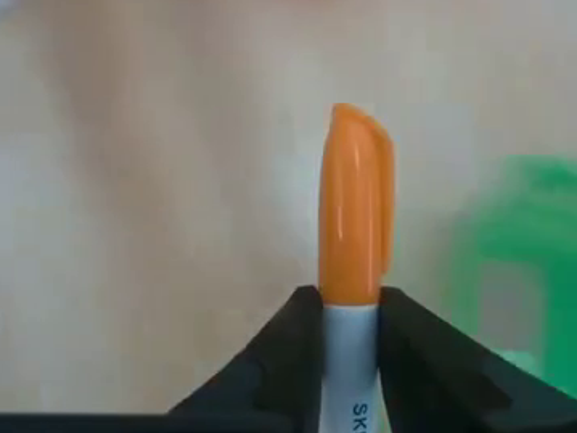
- Is moving up or moving down in the wrist cam view what aims the gripper at the orange cap at [356, 189]?
= up
